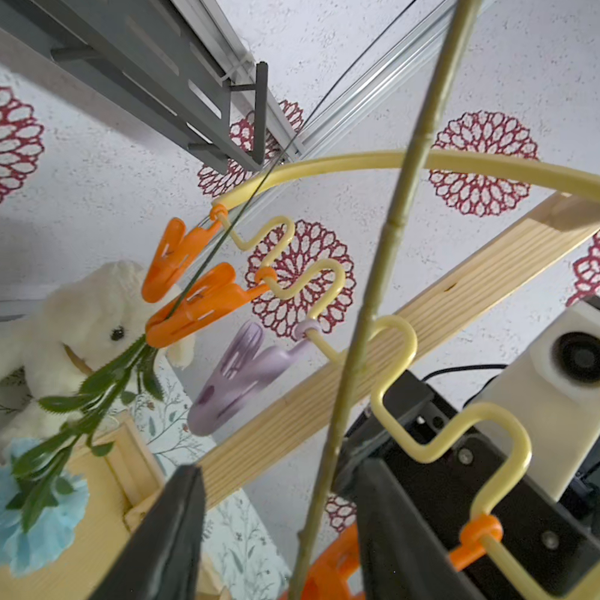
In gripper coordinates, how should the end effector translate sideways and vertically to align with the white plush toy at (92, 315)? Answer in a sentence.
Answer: In the tool frame, pointing the fingers straight at the white plush toy at (92, 315) calls for a shift of 17.8 cm to the left and 12.1 cm down.
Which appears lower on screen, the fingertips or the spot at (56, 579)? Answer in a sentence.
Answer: In the picture, the spot at (56, 579) appears lower than the fingertips.
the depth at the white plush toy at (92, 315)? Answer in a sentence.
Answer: The white plush toy at (92, 315) has a depth from the camera of 36.5 cm.
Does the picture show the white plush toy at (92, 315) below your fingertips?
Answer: No.
